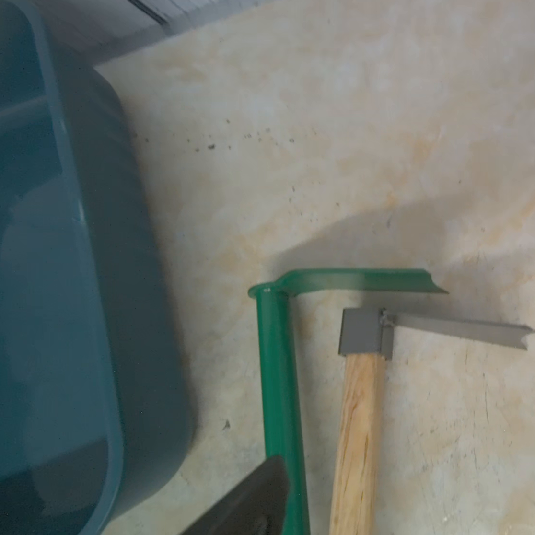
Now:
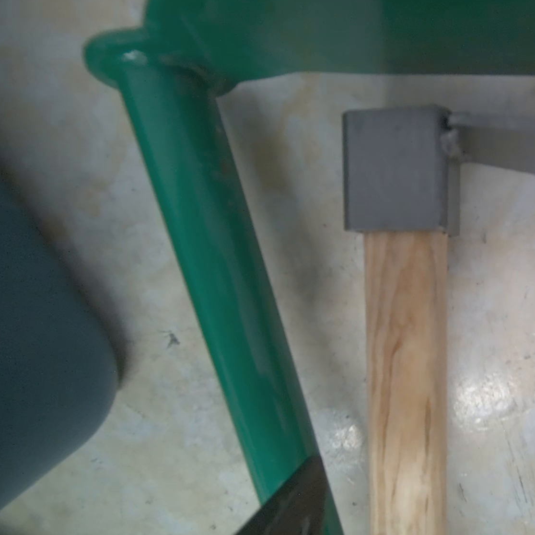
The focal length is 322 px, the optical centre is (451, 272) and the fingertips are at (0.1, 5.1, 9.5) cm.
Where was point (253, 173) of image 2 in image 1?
[296, 331]
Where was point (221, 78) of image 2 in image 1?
[294, 293]
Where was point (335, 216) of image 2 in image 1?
[333, 352]
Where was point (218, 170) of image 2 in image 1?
[286, 331]
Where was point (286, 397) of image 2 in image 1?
[296, 455]
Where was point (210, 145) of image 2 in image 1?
[285, 320]
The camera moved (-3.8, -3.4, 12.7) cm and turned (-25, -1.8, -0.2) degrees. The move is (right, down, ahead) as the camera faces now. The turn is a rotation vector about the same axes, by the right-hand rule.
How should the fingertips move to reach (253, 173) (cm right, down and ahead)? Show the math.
In image 1: (296, 331)
Lens distortion: small
Corrected for the turn = (296, 331) rotated by (25, 1.8, 0.2) degrees = (306, 188)
Parallax in x = 306 - 253 = 53 px
Pixels from centre = 306 - 451 = -145 px
Depth = (focal length · move right - pixels from centre · move ahead) / parallax = (322 · (-3.8) - (-145) · 12.7) / 53 = (-1223.6 - (-1841.5)) / 53 = 617.9 / 53 = 11.7 cm
Right of the camera ≈ -7.2 cm
Down from the camera ≈ -3.4 cm
Offset = (right, down, depth) - fingertips = (-7.2, -3.4, 11.7) - (0.1, 5.1, 9.5) = (-7.3, -8.5, 2.2) cm
Between the fingers? no
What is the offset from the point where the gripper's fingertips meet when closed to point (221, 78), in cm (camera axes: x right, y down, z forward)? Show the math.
In image 1: (294, 293)
Lens distortion: small
Corrected for the turn = (294, 293) rotated by (25, 1.8, 0.2) degrees = (296, 147)
Parallax in x = 296 - 221 = 75 px
Pixels from centre = 296 - 451 = -155 px
Depth = (focal length · move right - pixels from centre · move ahead) / parallax = (322 · (-3.8) - (-155) · 12.7) / 75 = (-1223.6 - (-1968.5)) / 75 = 744.9 / 75 = 9.9 cm
Right of the camera ≈ -7.0 cm
Down from the camera ≈ -5.5 cm
Offset = (right, down, depth) - fingertips = (-7.0, -5.5, 9.9) - (0.1, 5.1, 9.5) = (-7.1, -10.6, 0.4) cm
Between the fingers? no
